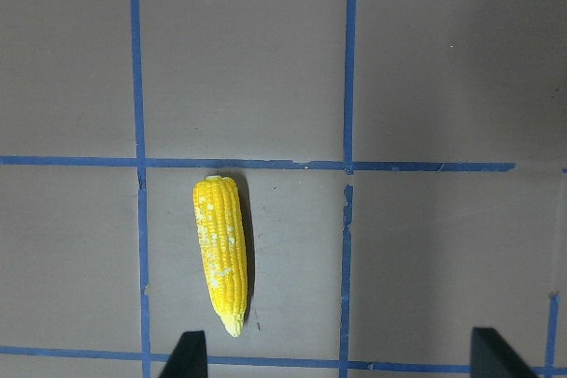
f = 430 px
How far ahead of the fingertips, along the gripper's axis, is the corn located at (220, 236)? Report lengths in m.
0.292 meters
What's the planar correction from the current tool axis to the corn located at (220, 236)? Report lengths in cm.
9.9 centimeters to the left, 3.0 centimeters down
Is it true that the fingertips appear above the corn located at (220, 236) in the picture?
no
